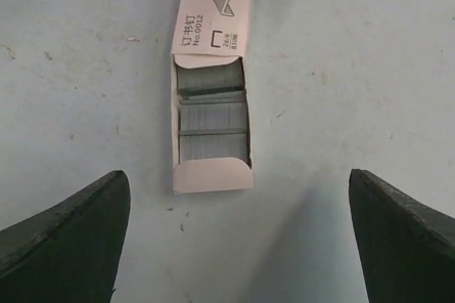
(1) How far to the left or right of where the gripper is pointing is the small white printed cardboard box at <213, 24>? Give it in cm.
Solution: It's 1.0 cm to the left.
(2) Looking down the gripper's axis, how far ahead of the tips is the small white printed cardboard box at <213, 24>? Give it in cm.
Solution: Approximately 6.0 cm.
